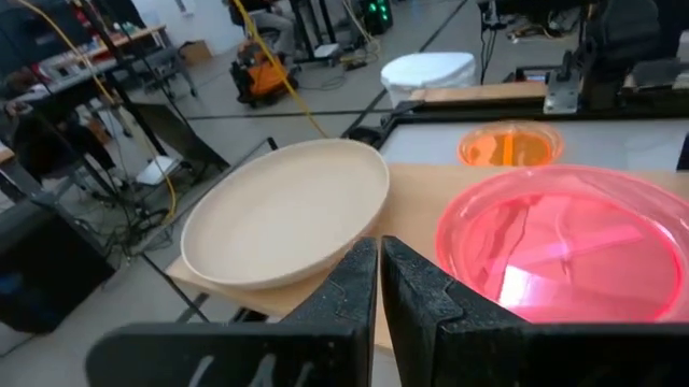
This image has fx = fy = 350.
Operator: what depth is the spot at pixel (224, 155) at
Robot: 298.5 centimetres
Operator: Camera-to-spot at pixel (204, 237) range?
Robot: 32.6 centimetres
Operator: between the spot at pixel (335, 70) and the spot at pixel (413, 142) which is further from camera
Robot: The spot at pixel (335, 70)
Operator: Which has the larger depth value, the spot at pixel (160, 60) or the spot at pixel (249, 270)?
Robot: The spot at pixel (160, 60)
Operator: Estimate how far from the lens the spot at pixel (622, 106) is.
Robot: 56.0 centimetres
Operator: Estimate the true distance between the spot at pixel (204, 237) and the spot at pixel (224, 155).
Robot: 284.1 centimetres
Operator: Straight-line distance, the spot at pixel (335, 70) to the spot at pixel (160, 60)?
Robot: 216.0 centimetres
